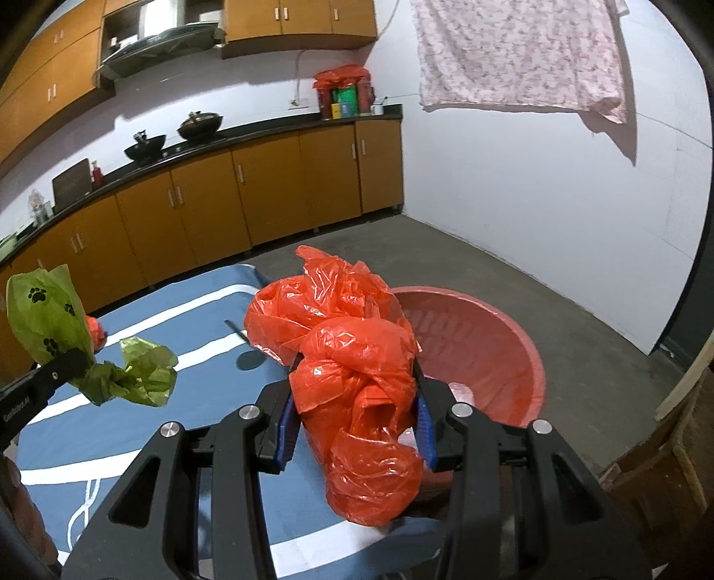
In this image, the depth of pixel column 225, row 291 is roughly 41.7 cm.
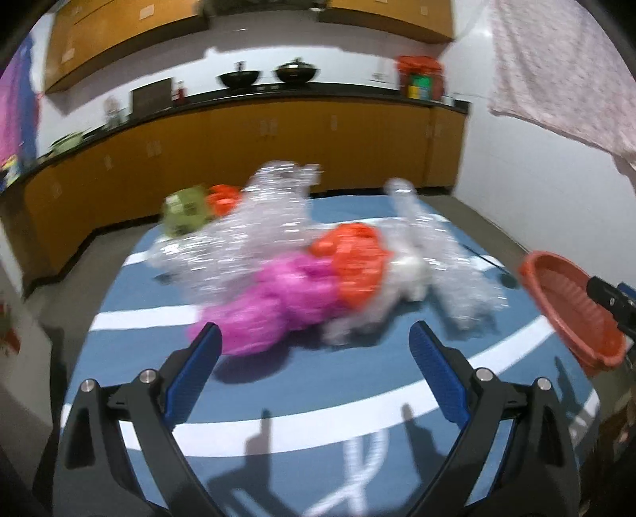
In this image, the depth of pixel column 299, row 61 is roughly 115.3 cm.
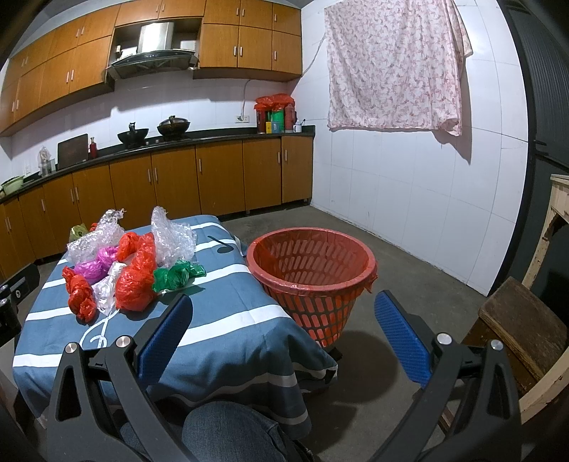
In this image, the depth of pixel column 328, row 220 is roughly 197.6 cm.
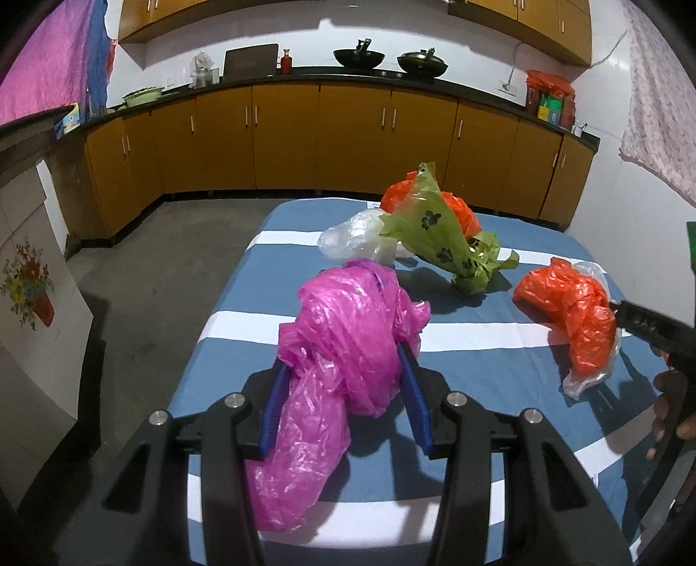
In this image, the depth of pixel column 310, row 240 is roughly 28.7 cm.
